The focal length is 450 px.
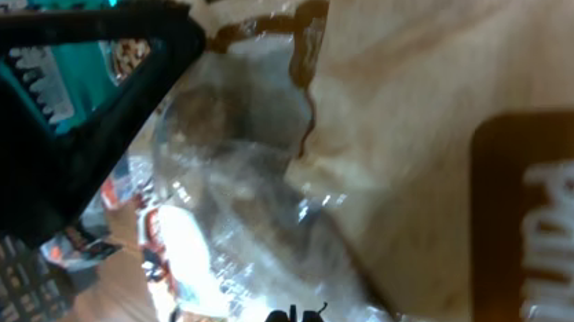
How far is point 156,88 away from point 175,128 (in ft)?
0.057

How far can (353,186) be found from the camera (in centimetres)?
10.2

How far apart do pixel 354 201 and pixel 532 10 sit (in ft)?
0.170

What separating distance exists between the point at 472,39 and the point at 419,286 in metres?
0.052

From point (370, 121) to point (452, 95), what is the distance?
19 mm

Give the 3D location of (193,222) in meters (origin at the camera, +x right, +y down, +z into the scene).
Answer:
(-0.034, 0.022, 0.162)

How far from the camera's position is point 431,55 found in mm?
82

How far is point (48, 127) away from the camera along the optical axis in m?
0.136

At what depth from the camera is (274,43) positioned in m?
0.126

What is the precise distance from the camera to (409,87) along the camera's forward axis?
8.6 centimetres

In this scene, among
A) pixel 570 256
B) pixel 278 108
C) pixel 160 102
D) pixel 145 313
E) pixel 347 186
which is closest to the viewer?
pixel 570 256

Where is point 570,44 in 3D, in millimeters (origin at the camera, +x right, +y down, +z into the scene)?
(44, -18, 68)

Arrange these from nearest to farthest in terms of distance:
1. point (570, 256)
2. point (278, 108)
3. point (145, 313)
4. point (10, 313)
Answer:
1. point (570, 256)
2. point (278, 108)
3. point (145, 313)
4. point (10, 313)

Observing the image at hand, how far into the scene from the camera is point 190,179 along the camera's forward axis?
15.7cm

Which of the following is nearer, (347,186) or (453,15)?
(453,15)

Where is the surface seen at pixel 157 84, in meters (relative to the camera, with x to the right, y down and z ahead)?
(-0.044, -0.026, 0.152)

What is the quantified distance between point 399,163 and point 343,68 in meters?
0.025

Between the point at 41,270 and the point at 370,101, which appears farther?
the point at 41,270

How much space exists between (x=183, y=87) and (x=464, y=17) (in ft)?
0.360

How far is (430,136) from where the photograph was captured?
85 millimetres

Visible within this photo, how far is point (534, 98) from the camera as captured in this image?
72 mm

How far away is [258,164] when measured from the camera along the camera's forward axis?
0.436 ft

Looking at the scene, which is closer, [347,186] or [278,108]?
[347,186]
